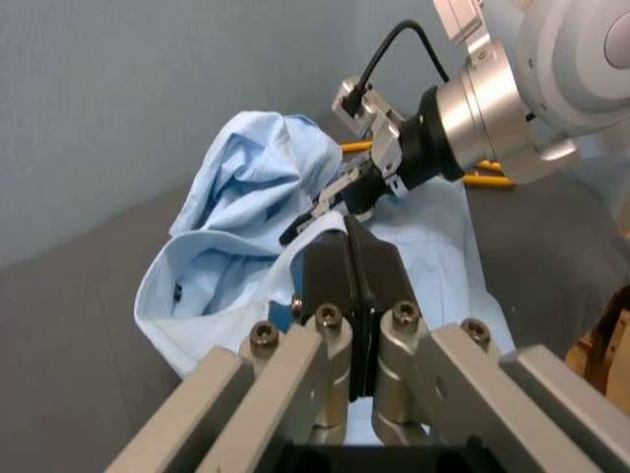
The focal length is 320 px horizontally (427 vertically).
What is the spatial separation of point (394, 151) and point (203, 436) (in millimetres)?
261

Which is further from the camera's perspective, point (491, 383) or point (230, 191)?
point (230, 191)

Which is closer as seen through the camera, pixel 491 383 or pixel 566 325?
pixel 491 383

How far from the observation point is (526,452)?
5.5 cm

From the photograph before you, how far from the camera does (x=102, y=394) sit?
318 millimetres

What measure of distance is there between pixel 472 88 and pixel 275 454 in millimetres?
269

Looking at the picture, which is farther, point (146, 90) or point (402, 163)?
point (146, 90)

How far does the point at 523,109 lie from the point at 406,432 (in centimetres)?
23.2

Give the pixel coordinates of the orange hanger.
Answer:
(489,181)

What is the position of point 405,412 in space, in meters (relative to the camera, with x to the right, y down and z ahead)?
(0.028, 0.039, 0.096)

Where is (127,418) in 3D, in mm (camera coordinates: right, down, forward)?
(-176, 128, 302)

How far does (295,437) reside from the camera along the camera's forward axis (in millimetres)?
70

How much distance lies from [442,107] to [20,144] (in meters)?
0.584

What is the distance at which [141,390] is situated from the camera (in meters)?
0.319

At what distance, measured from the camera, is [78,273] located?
0.441 m

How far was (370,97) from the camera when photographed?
1.019 ft

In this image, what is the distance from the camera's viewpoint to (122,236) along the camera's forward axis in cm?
49.4

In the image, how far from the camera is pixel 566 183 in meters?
0.538
